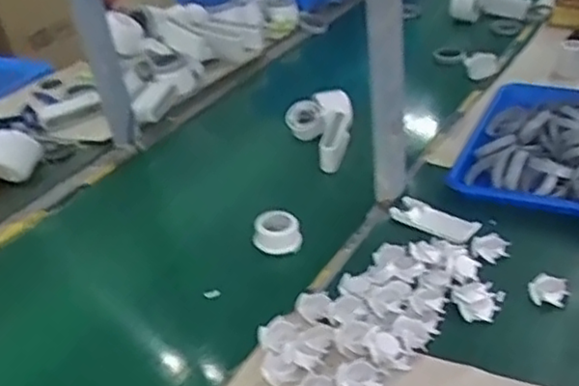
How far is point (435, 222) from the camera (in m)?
0.810
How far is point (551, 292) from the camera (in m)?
0.705
